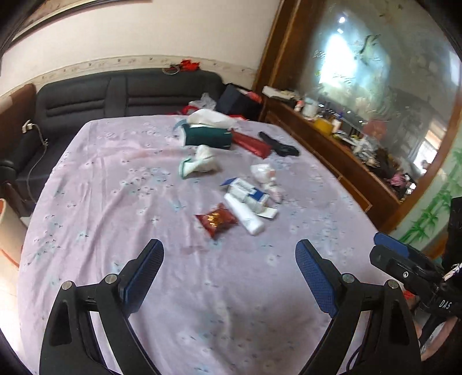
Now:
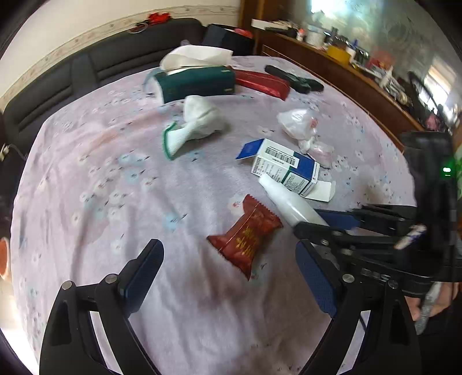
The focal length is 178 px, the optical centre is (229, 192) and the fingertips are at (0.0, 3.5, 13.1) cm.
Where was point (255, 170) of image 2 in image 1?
[228, 192]
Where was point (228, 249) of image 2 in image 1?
[204, 221]
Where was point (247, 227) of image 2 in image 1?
[217, 212]
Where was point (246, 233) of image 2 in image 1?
[215, 215]
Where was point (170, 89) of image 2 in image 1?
[190, 137]
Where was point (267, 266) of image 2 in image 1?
[223, 240]
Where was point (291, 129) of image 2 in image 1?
[257, 175]
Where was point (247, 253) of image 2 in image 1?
[213, 224]
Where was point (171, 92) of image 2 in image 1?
[190, 139]
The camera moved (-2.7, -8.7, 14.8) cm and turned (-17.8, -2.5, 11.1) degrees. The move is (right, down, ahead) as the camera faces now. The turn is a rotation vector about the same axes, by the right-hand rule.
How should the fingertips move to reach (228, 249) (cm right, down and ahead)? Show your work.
In image 1: (204, 221)
Lens distortion: small
With the camera's turn undone = (204, 221) rotated by (17.8, 2.5, -11.1) degrees = (213, 169)
Disparity in y = 169 - 249 = -80 px
Pixels from centre = 169 - 192 = -23 px
Depth = (focal length * move down - pixels from centre * move ahead) / disparity = (178 * (-8.7) - (-23) * 14.8) / (-80) = (-1548.6 - (-340.4)) / (-80) = -1208.2 / (-80) = 15.1 cm
Right of the camera: about -0.1 cm
Down from the camera: about 5.0 cm
Offset = (right, down, depth) - fingertips = (-0.1, 5.0, 15.1) - (0.0, 3.5, 13.1) = (-0.1, 1.5, 2.0) cm
Between the fingers? no
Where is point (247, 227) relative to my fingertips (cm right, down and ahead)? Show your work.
In image 1: (217, 212)
Lens distortion: small
With the camera's turn undone = (217, 212) rotated by (17.8, 2.5, -11.1) degrees = (223, 158)
Disparity in y = 158 - 227 = -69 px
Pixels from centre = 158 - 192 = -34 px
Depth = (focal length * move down - pixels from centre * move ahead) / disparity = (178 * (-8.7) - (-34) * 14.8) / (-69) = (-1548.6 - (-503.2)) / (-69) = -1045.4 / (-69) = 15.2 cm
Right of the camera = (x - centre x) * depth / focal length = (247 - 229) * 15.2 / 178 = 1.5 cm
Down from the camera = (y - centre y) * depth / focal length = (227 - 192) * 15.2 / 178 = 3.0 cm
Offset = (right, down, depth) - fingertips = (1.5, 3.0, 15.2) - (0.0, 3.5, 13.1) = (1.5, -0.5, 2.1) cm
Between the fingers? no
